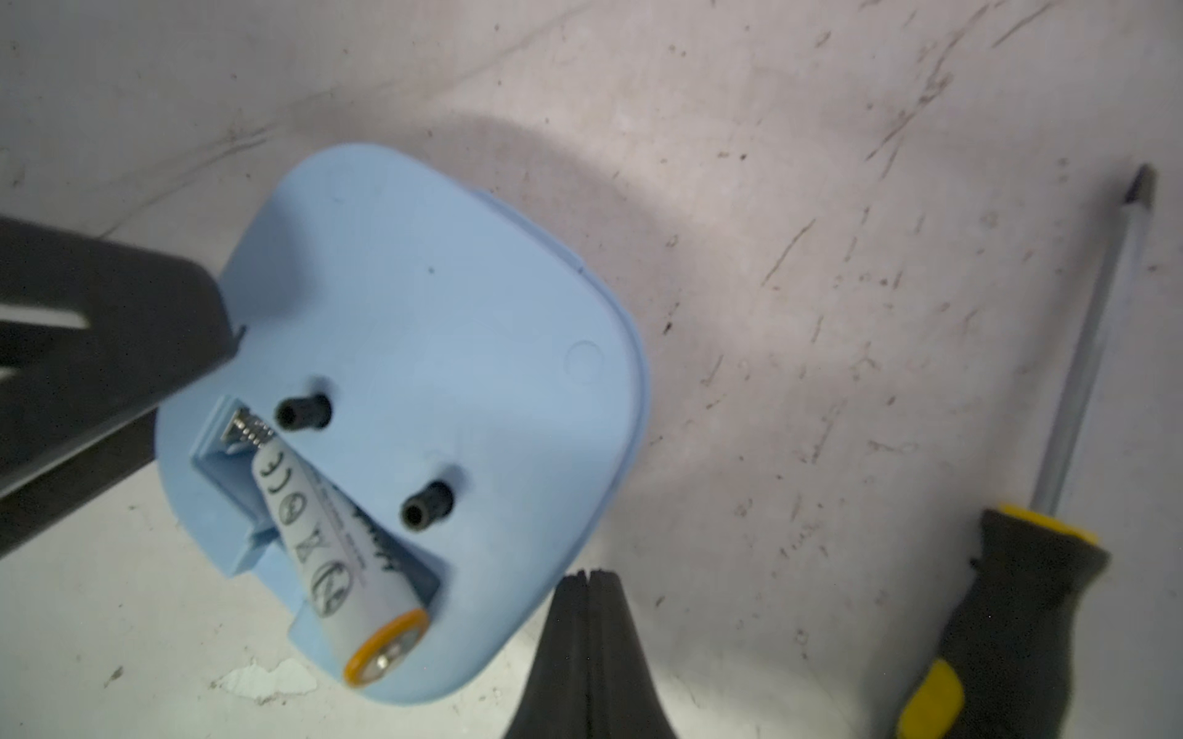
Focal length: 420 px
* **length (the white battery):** 4.0 centimeters
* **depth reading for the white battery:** 7.1 centimeters
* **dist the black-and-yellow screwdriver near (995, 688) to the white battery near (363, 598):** 12.3 centimeters
